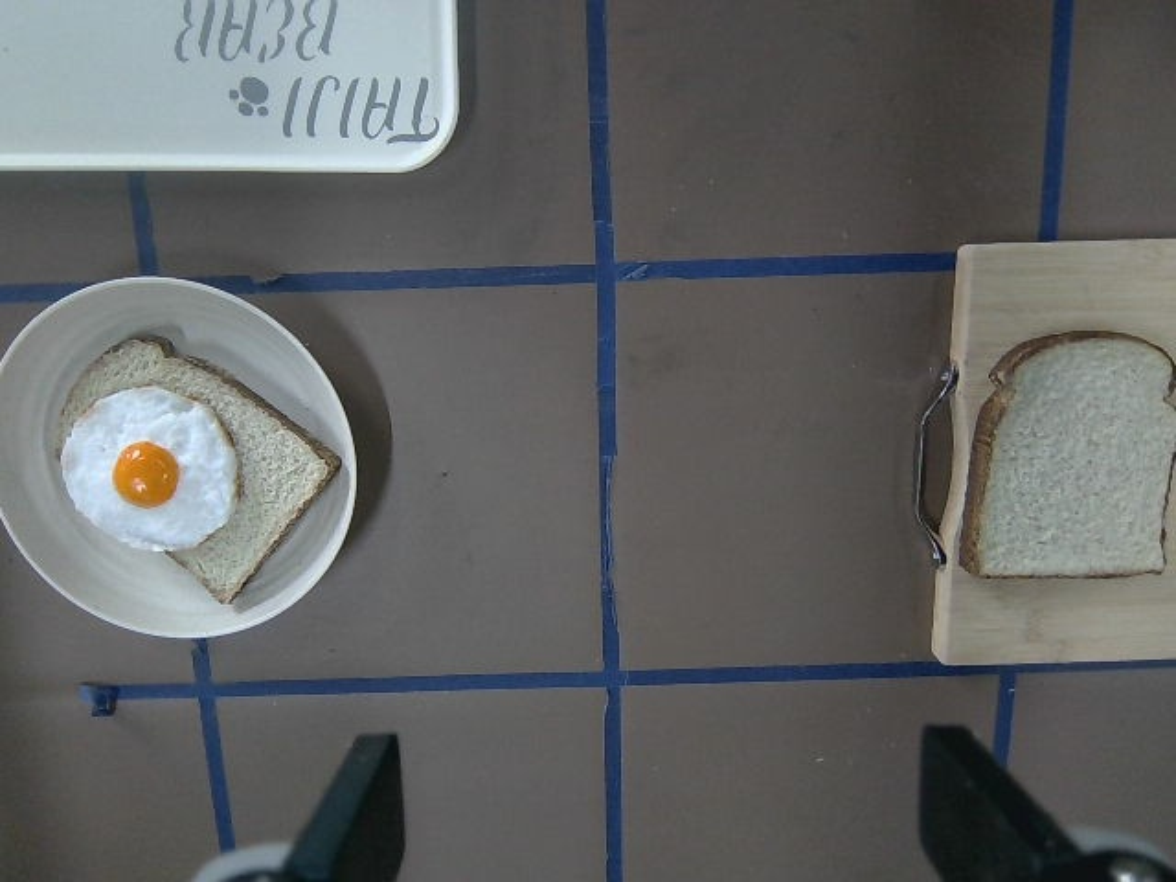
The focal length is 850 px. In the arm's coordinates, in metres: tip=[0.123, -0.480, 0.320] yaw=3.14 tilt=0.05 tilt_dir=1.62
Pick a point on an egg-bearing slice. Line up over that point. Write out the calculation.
Egg-bearing slice: pixel (149, 458)
Going straight down, the gripper lands at: (612, 452)
Offset right in the image ≈ -0.246 m
Offset up in the image ≈ 0.009 m
Image right, in the arm's axes = (cos(yaw), sin(yaw)) = (cos(3.14), sin(3.14)) = (-1.000, 0.002)
Image up, in the arm's axes = (-sin(yaw), cos(yaw)) = (-0.002, -1.000)
Move = offset right * image right + offset up * image up = -0.246 * (-1.000, 0.002) + 0.009 * (-0.002, -1.000) = (0.246, -0.009) m
Target = tip + move = (0.123, -0.480) + (0.246, -0.009) = (0.369, -0.489) m
Distance to move = sqrt(0.246^2 + (-0.009)^2) = 0.246 m
Lined up already (within 0.02 m)? 0.246 >= 0.02, so no
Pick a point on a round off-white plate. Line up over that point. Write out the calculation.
Round off-white plate: pixel (136, 588)
Going straight down, the gripper lands at: (612, 452)
Offset right in the image ≈ -0.272 m
Offset up in the image ≈ -0.069 m
Image right, in the arm's axes = (cos(yaw), sin(yaw)) = (cos(3.14), sin(3.14)) = (-1.000, 0.002)
Image up, in the arm's axes = (-sin(yaw), cos(yaw)) = (-0.002, -1.000)
Move = offset right * image right + offset up * image up = -0.272 * (-1.000, 0.002) + (-0.069) * (-0.002, -1.000) = (0.272, 0.068) m
Target = tip + move = (0.123, -0.480) + (0.272, 0.068) = (0.395, -0.412) m
Distance to move = sqrt(0.272^2 + 0.068^2) = 0.280 m
Lined up already (within 0.02 m)? 0.280 >= 0.02, so no
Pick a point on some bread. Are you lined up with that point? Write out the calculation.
Bread: pixel (1075, 427)
Going straight down, the gripper lands at: (612, 452)
Offset right in the image ≈ 0.246 m
Offset up in the image ≈ 0.011 m
Image right, in the arm's axes = (cos(yaw), sin(yaw)) = (cos(3.14), sin(3.14)) = (-1.000, 0.002)
Image up, in the arm's axes = (-sin(yaw), cos(yaw)) = (-0.002, -1.000)
Move = offset right * image right + offset up * image up = 0.246 * (-1.000, 0.002) + 0.011 * (-0.002, -1.000) = (-0.246, -0.011) m
Target = tip + move = (0.123, -0.480) + (-0.246, -0.011) = (-0.123, -0.491) m
Distance to move = sqrt((-0.246)^2 + (-0.011)^2) = 0.246 m
Lined up (within 0.02 m)? 0.246 >= 0.02, so no
